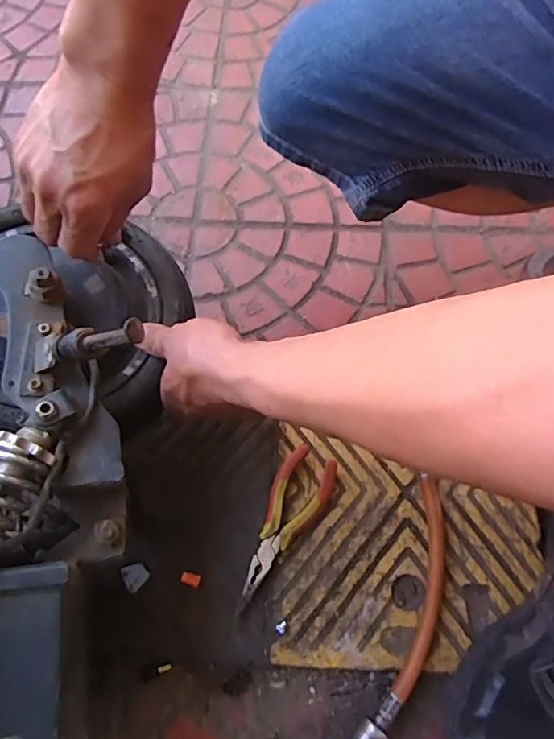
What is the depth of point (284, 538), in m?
0.469
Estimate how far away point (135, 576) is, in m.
0.474
